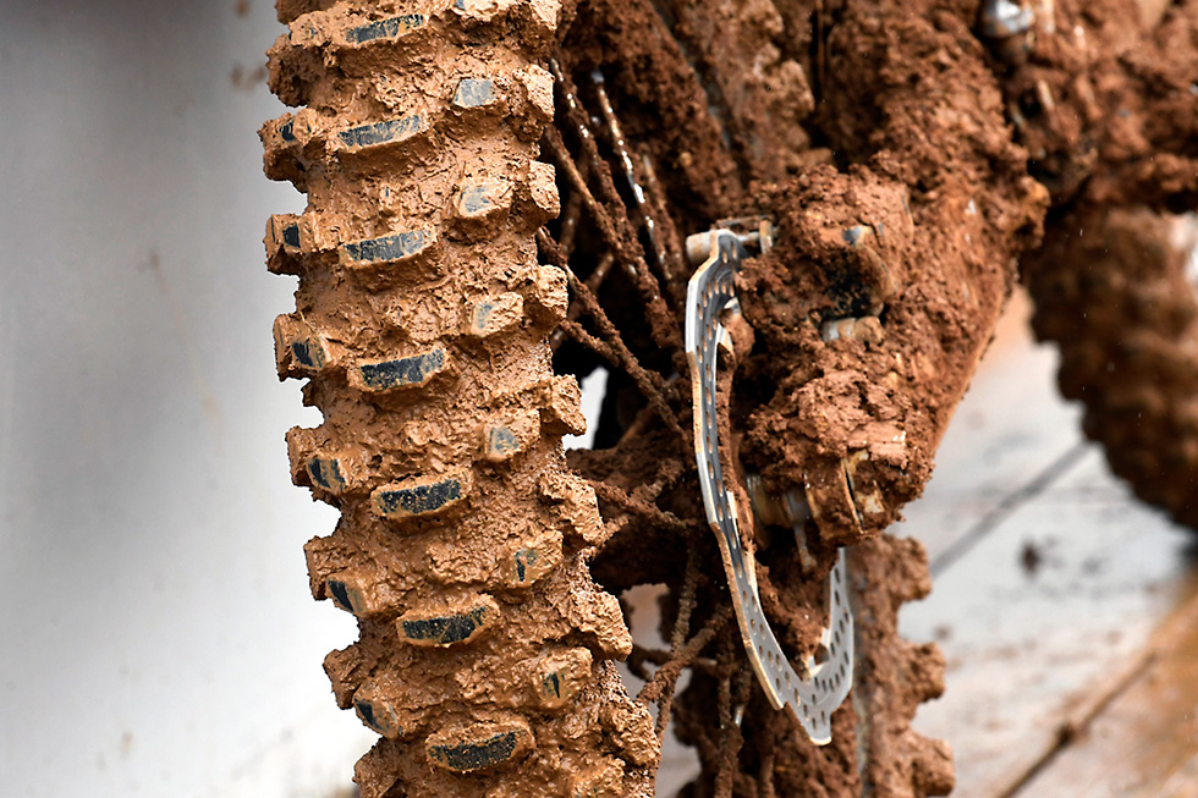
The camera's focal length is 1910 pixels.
1. Nearer to camera: the black rubber tread block located at (479, 746), or point (77, 407)?
the black rubber tread block located at (479, 746)
2. How far into the scene is point (648, 209), counting from the camera?
67.0 cm
3. How far is point (66, 362) from where the picture was taken?
70.3 cm
